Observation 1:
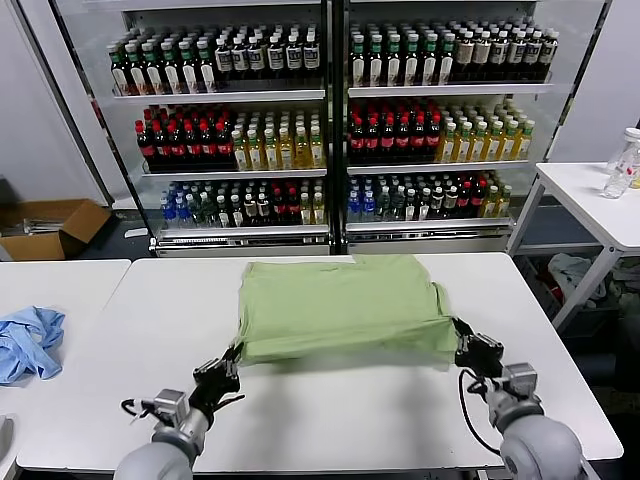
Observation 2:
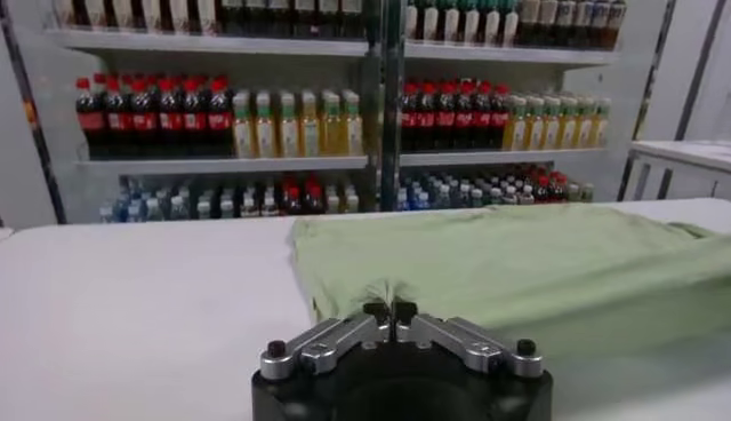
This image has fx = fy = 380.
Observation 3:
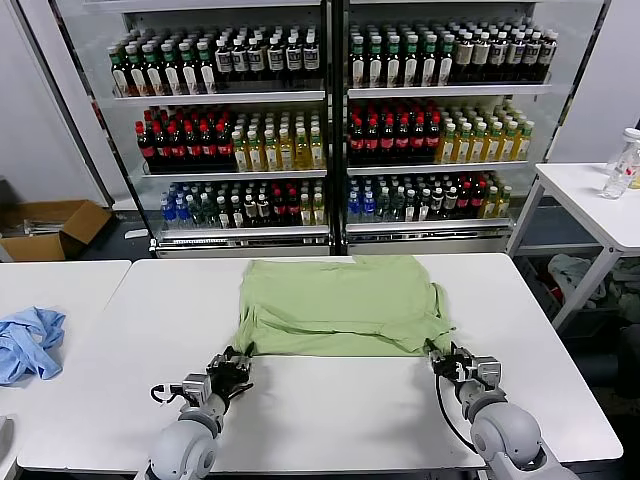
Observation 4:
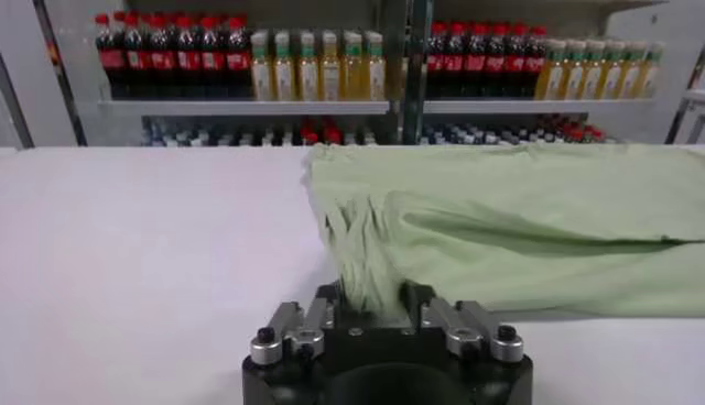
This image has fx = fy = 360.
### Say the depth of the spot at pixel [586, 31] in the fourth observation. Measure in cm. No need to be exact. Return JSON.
{"answer_cm": 121}

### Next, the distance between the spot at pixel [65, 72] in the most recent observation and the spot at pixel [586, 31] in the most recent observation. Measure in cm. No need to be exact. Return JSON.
{"answer_cm": 161}

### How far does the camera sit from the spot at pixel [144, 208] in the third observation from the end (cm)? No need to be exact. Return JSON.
{"answer_cm": 121}

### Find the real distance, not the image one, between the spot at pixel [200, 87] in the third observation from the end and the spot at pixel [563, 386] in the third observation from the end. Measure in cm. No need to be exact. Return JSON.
{"answer_cm": 121}

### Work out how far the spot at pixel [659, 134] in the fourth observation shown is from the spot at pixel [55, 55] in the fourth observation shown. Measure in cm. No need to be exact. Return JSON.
{"answer_cm": 195}

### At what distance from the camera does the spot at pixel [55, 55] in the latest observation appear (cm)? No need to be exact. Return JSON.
{"answer_cm": 93}

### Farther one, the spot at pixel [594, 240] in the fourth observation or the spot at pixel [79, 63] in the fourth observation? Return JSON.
{"answer": "spot at pixel [79, 63] in the fourth observation"}

